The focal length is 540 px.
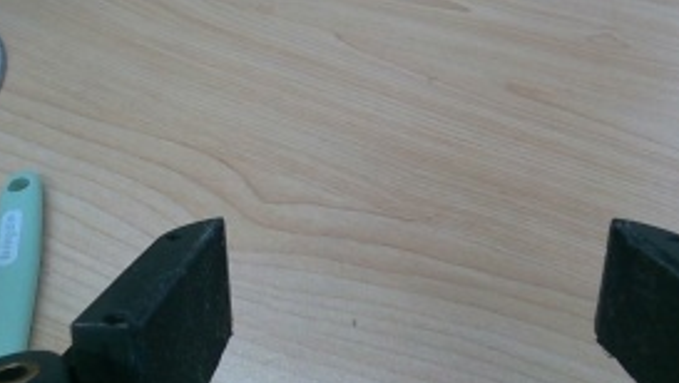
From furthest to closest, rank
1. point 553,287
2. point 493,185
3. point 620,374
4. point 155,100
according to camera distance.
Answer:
1. point 155,100
2. point 493,185
3. point 553,287
4. point 620,374

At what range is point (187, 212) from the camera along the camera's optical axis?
0.211 meters

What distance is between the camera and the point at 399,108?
24.4 cm

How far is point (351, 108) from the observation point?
0.803 ft

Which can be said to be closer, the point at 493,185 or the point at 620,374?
the point at 620,374

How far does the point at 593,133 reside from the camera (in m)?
0.232

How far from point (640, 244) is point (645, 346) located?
0.055 ft

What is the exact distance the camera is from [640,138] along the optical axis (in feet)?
0.753

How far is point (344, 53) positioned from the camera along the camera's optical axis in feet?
0.884

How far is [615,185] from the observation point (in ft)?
0.701

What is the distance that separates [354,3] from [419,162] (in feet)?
0.389

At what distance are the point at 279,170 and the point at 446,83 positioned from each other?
91mm

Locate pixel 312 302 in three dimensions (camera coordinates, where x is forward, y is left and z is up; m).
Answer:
(0.185, 0.009, -0.038)

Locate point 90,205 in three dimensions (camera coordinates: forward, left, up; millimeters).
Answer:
(214, 96, -5)

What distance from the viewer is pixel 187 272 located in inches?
3.17

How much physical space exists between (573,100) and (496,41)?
5.3 centimetres

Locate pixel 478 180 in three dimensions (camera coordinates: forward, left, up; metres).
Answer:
(0.217, -0.056, 0.004)

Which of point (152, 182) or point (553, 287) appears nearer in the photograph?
point (553, 287)

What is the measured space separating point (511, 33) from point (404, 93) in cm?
7.4

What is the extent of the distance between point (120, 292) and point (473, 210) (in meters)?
0.157

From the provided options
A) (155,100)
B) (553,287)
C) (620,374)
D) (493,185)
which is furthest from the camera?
(155,100)

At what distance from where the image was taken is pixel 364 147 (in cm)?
22.9
